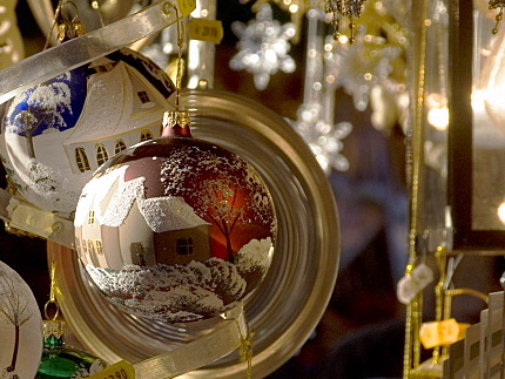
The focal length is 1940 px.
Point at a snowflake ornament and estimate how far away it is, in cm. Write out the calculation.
Position in the image: (263, 47)
Opposite edges: (261, 89), (266, 5)
Size in the image = √((266 - 261)² + (89 - 5)²) = 84 px
Real size ≈ 5.1 cm
Depth = focal length · real size / size in the image = 1940 · 5.1 / 84 = 117.8 cm
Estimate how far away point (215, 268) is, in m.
0.713
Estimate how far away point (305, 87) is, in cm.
117.7
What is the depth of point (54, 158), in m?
0.772
